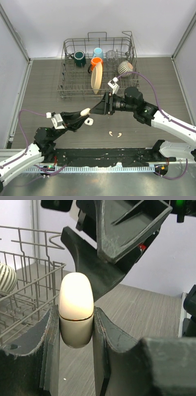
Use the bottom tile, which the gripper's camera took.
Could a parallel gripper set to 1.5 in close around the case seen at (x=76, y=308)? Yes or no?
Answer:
Yes.
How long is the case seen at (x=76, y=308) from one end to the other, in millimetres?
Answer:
50 mm.
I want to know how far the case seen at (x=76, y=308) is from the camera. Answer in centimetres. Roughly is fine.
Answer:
11 cm.
